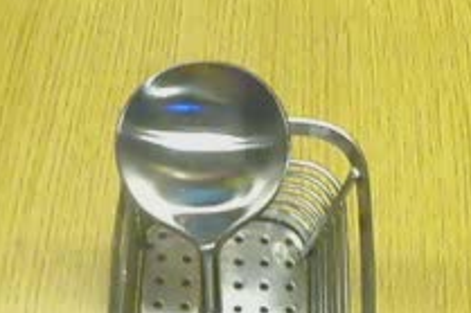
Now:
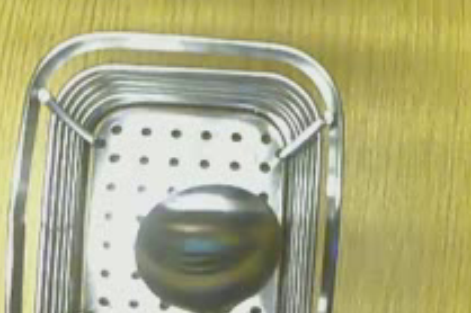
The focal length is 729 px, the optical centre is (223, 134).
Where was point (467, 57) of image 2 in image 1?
[448, 177]
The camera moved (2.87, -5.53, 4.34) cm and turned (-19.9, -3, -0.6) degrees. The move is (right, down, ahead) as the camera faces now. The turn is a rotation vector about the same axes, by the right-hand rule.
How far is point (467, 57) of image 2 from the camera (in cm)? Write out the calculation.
In image 1: (448, 177)
Lens distortion: too large to triangulate
Estimated depth ≈ 27.5 cm
